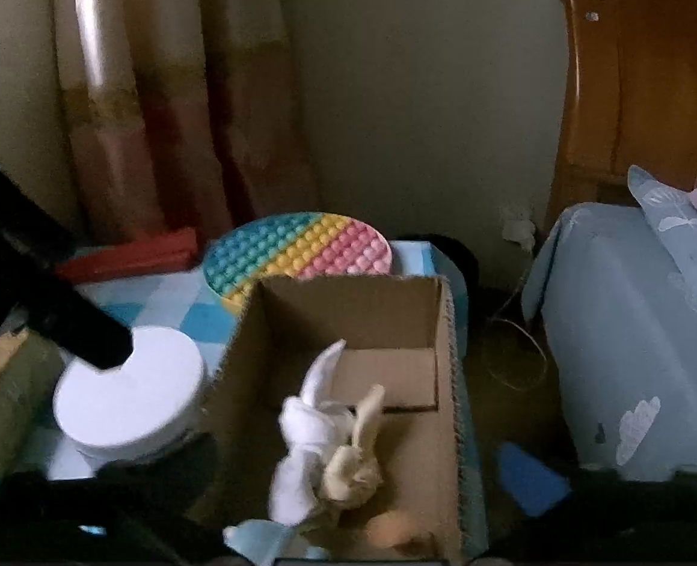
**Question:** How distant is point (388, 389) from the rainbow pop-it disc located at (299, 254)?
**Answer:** 0.203 m

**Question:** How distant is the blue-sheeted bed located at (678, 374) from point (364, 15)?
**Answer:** 0.950 m

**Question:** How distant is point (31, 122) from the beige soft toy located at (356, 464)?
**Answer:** 0.646 m

